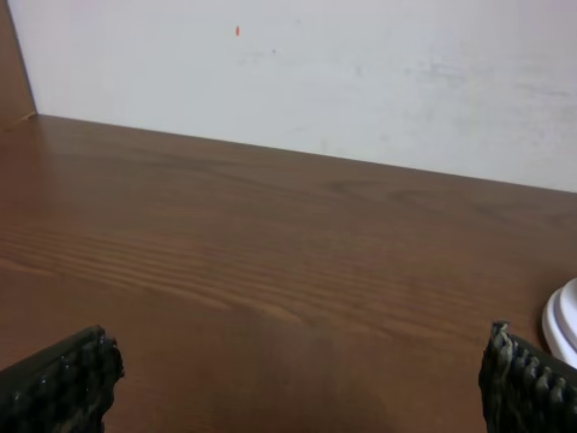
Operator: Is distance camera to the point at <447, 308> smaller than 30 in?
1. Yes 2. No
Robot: 1
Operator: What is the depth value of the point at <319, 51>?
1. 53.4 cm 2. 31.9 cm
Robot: 1
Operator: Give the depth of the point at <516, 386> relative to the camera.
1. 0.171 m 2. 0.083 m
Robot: 2
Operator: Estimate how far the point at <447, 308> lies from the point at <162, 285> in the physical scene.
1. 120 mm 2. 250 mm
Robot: 2
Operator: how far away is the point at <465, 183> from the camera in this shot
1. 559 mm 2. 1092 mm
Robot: 1
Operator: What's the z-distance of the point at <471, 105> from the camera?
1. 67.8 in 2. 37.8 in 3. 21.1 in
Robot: 3
